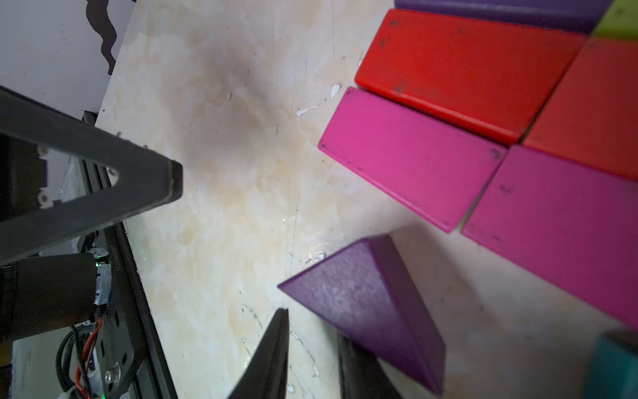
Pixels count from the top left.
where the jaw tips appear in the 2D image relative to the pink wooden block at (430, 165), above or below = Below.
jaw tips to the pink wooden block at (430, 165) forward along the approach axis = 0.9 cm.
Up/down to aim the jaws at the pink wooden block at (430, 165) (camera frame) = Up.
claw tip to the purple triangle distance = 3.6 cm.
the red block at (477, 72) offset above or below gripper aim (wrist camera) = 8.8 cm up.
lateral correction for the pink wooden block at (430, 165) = Right.
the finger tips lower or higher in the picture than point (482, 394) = Higher.
